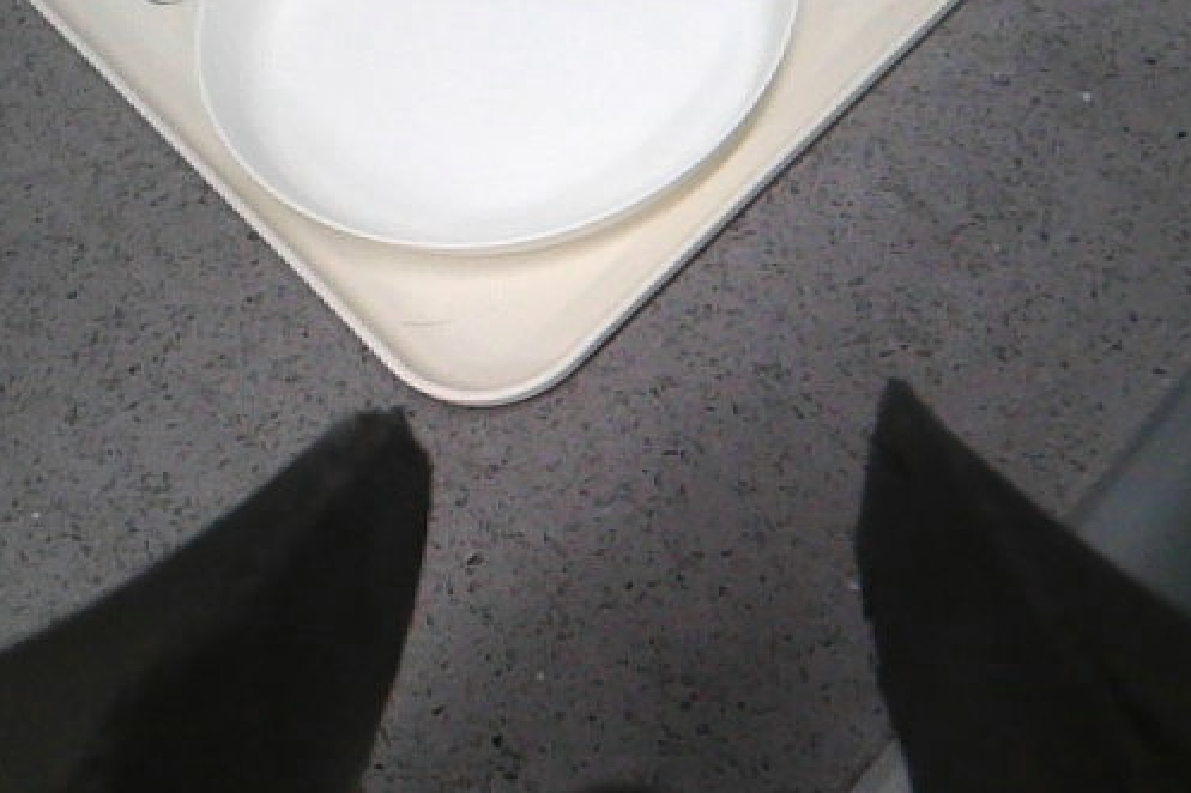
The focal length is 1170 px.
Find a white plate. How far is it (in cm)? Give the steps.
Position in the image: (506, 3)
Endpoints: (200, 11), (794, 11)
Size in the image = 794 − 200 = 594 px
Real size ≈ 18.2 cm
Distance from the camera = focal length × real size / size in the image = 1170 × 18.2 / 594 = 35.8 cm
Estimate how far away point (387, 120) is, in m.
0.356
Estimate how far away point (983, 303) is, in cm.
30.9
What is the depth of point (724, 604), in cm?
27.9
